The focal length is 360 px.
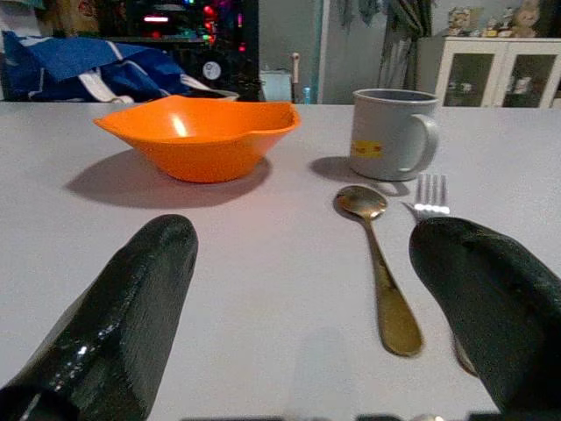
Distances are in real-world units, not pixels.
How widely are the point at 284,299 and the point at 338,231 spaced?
8.5 cm

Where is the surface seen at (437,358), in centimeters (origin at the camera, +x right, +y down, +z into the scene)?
(6.8, 6.6, 15.4)

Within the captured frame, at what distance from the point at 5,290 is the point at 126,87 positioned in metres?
0.718

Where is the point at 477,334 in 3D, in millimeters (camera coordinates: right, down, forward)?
(43, 28, 79)

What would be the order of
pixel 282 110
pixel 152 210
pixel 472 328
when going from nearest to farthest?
pixel 472 328 < pixel 152 210 < pixel 282 110

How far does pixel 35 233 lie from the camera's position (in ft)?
0.788

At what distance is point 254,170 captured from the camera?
36.6 cm

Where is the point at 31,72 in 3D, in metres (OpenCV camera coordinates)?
(-0.540, -0.291, 0.756)

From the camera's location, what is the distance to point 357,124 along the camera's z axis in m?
0.345

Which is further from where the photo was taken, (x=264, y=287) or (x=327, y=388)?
(x=264, y=287)

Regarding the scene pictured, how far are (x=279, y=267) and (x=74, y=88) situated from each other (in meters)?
0.763

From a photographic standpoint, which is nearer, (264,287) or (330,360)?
(330,360)

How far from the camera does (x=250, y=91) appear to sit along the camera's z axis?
1.023 metres

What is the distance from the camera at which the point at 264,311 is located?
0.584 ft

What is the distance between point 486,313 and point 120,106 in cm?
71.7

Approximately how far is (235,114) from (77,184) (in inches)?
7.24

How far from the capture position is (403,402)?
135mm

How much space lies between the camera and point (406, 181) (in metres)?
0.345

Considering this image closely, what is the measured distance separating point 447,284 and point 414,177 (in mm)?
275

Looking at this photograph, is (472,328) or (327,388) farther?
(327,388)

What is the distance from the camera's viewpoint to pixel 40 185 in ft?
1.035

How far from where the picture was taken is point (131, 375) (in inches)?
2.42

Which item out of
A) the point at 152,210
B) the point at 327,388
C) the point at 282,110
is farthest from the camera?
the point at 282,110
